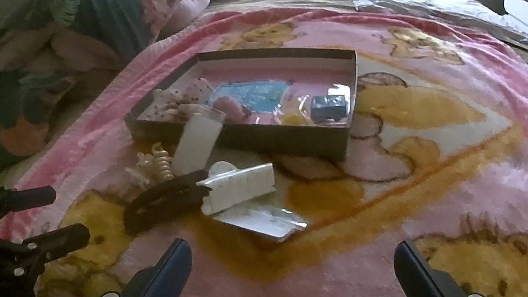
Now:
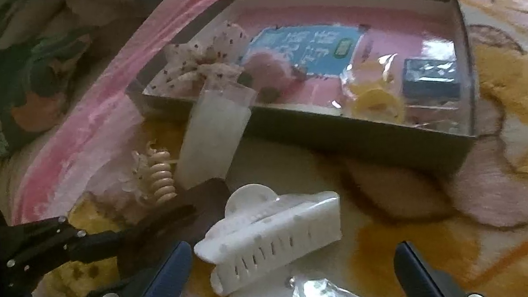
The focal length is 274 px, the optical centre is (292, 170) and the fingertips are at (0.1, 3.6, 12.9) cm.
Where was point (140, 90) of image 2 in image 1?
[134, 118]
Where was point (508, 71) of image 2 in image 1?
[390, 99]
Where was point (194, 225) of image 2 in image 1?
[187, 196]
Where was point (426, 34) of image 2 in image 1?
[334, 82]
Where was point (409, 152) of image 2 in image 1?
[313, 143]
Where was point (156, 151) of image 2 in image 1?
[158, 150]
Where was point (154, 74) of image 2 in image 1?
[143, 109]
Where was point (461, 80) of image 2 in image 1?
[347, 104]
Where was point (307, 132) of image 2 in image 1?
[254, 138]
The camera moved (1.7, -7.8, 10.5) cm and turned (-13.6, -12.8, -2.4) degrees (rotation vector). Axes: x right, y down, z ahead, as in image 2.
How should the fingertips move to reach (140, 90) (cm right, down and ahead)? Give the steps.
In image 1: (134, 118)
Lens distortion: too large to triangulate
Estimated depth ≈ 24.8 cm
Right of the camera ≈ -16.1 cm
Down from the camera ≈ -8.4 cm
From the fingertips = (right, down, depth) - fingertips = (-16.1, -8.4, 24.8) - (0.1, 3.6, 12.9) = (-16.2, -12.0, 11.9) cm
Between the fingers? no
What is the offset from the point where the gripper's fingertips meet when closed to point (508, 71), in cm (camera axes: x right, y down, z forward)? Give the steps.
In image 1: (390, 99)
Lens distortion: too large to triangulate
Estimated depth ≈ 18.3 cm
Right of the camera ≈ 20.2 cm
Down from the camera ≈ -9.2 cm
From the fingertips = (right, down, depth) - fingertips = (20.2, -9.2, 18.3) - (0.1, 3.6, 12.9) = (20.1, -12.8, 5.4) cm
Between the fingers? no
